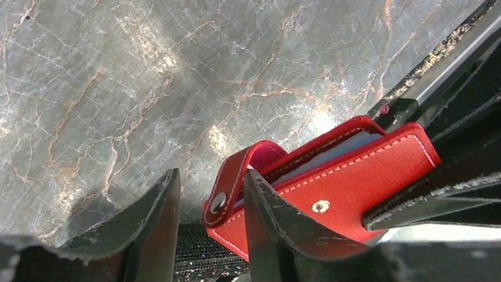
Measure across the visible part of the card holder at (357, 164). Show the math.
Actual span ≈ 10.9 cm
Opposite edges: (203, 219), (439, 159)
Span in pixels = sqrt((439 - 203)^2 + (219 - 159)^2) = 244 px
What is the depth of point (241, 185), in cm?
16.4
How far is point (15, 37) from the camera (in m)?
0.182
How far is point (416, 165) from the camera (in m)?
0.134
